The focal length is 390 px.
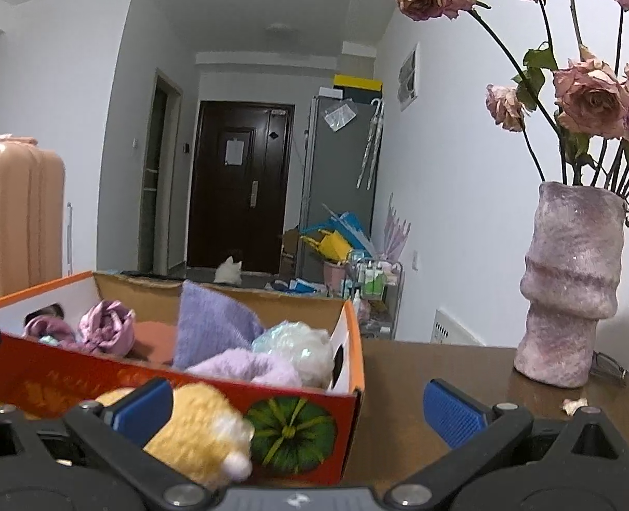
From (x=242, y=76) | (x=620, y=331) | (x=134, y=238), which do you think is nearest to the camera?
(x=620, y=331)

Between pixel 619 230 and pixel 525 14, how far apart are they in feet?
2.705

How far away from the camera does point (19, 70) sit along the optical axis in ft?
7.248

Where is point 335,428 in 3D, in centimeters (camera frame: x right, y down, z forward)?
(1.2, 9.8, 20.5)

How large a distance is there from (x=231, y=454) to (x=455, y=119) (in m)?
1.515

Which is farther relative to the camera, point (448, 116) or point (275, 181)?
point (275, 181)

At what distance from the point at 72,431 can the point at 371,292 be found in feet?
6.059

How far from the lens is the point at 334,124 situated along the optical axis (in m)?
2.896

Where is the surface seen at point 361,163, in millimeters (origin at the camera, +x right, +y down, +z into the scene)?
(369, -718, 2955)

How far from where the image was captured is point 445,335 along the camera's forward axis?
1.290 m

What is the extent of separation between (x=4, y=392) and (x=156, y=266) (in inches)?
155.45

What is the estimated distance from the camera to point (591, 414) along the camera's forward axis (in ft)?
0.239

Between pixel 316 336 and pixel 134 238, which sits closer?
pixel 316 336

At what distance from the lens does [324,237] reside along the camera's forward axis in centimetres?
266.2

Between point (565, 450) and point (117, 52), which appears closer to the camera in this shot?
point (565, 450)

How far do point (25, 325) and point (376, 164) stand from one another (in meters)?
2.874

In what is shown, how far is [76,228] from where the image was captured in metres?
2.431

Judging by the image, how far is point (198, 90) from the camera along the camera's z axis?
445.0cm

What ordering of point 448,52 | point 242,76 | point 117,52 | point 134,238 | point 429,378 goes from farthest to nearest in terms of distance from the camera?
point 242,76, point 134,238, point 117,52, point 448,52, point 429,378

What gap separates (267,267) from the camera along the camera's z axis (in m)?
4.840

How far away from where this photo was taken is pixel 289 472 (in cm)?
21.1

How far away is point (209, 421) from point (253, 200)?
4.676 meters

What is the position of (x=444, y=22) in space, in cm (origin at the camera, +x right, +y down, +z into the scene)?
(60.8, -109.5, 149.1)
